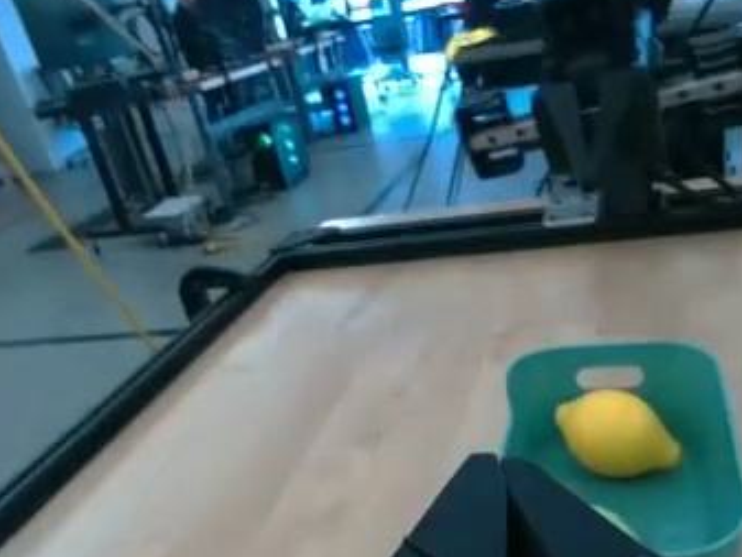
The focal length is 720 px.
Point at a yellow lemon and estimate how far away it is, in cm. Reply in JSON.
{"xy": [624, 448], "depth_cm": 34.3}
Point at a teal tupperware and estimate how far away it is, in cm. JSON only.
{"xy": [683, 507], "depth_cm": 33.5}
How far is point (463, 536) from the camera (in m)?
0.079
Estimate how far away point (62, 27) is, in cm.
351.4
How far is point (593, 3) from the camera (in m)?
0.417
